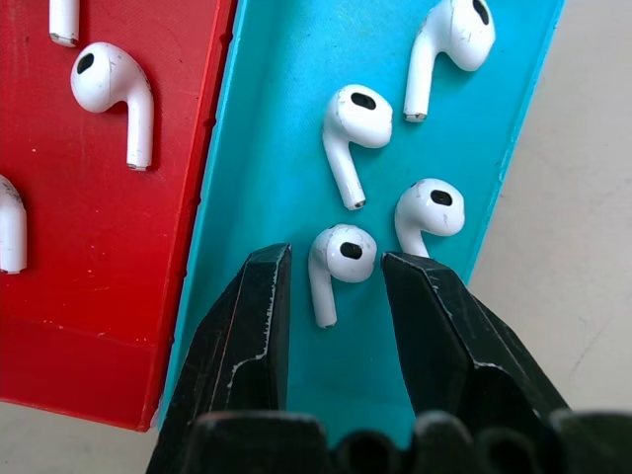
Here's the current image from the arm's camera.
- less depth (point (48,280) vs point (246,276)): point (246,276)
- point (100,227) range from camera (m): 0.113
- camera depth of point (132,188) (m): 0.110
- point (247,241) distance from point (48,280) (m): 0.065
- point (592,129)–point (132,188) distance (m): 0.128
